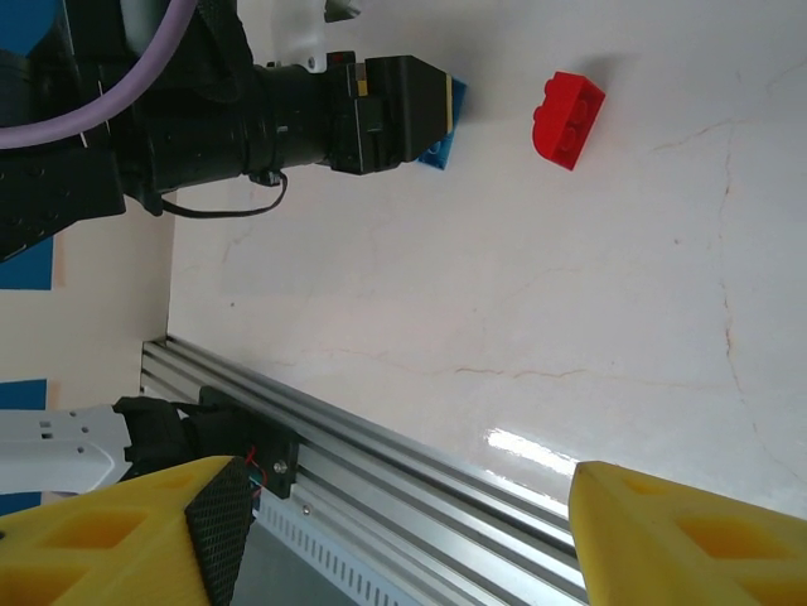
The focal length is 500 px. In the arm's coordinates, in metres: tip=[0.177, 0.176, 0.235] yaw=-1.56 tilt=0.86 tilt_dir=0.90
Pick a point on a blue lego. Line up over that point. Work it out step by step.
Blue lego: at (438, 160)
Spot straight below the gripper: (690, 377)
Offset right in the image ≈ -0.164 m
Offset up in the image ≈ 0.149 m
Image right, in the arm's axes = (cos(yaw), sin(yaw)) = (cos(-1.56), sin(-1.56)) = (0.011, -1.000)
Image up, in the arm's axes = (-sin(yaw), cos(yaw)) = (1.000, 0.011)
Move = offset right * image right + offset up * image up = -0.164 * (0.011, -1.000) + 0.149 * (1.000, 0.011) = (0.147, 0.166) m
New position = tip + move = (0.177, 0.176) + (0.147, 0.166) = (0.324, 0.342) m
Length of the move = sqrt(0.147^2 + 0.166^2) = 0.222 m
Lined up already (within 0.02 m)? 0.222 >= 0.02, so no
